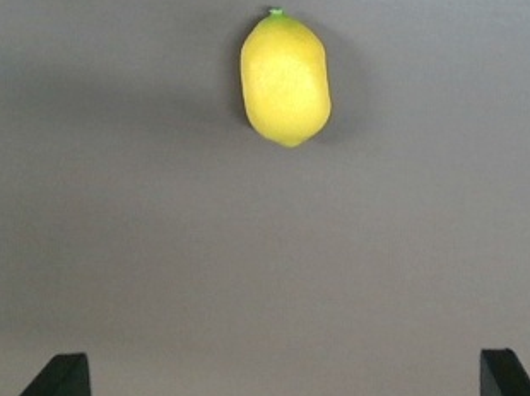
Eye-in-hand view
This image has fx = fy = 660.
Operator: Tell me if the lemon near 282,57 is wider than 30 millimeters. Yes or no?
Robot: Yes
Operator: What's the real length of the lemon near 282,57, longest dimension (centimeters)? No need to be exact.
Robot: I'd say 9 centimeters.
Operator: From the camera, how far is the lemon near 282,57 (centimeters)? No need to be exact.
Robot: About 42 centimeters from the camera.
